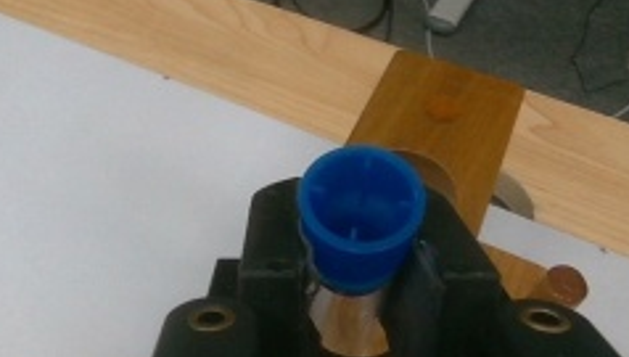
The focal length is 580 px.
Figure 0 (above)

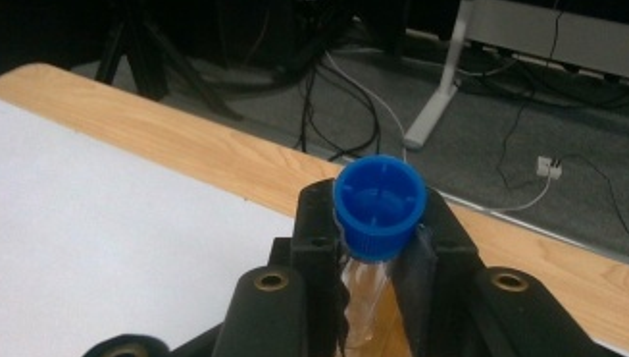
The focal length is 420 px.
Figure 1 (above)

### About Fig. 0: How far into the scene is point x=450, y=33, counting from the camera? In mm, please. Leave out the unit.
1324

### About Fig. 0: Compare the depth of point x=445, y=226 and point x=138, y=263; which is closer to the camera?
point x=445, y=226

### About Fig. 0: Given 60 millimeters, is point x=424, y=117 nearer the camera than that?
no

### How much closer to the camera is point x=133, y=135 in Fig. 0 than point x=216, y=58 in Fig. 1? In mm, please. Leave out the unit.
1339

